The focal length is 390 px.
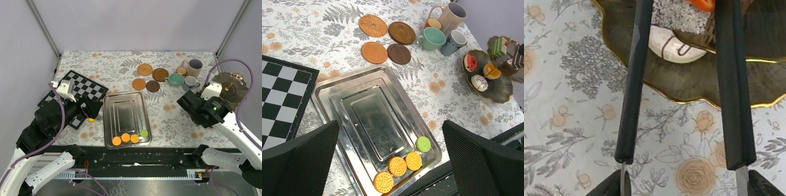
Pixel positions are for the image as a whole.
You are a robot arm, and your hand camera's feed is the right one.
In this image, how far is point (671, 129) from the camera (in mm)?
376

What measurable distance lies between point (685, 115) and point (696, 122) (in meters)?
0.01

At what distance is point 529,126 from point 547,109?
0.075ft

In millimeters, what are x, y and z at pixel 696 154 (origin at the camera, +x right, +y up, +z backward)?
(42, -56, -374)

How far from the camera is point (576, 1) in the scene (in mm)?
386

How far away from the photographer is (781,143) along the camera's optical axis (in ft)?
1.24

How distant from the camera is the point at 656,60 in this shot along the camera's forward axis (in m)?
0.36

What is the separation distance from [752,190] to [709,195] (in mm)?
262

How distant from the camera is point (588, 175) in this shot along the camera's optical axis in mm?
368

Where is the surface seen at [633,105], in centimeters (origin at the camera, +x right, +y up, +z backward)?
(-0.7, -0.3, -13.2)

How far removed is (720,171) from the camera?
0.37m

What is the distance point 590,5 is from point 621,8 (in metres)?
0.04

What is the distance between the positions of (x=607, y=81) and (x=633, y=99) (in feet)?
0.82

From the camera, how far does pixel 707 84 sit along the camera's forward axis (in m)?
0.35

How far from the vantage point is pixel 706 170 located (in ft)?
1.22

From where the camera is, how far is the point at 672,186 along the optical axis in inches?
14.57

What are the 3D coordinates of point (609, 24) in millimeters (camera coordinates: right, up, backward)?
(-38, 63, -347)

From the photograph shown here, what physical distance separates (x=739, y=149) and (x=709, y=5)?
0.06 meters
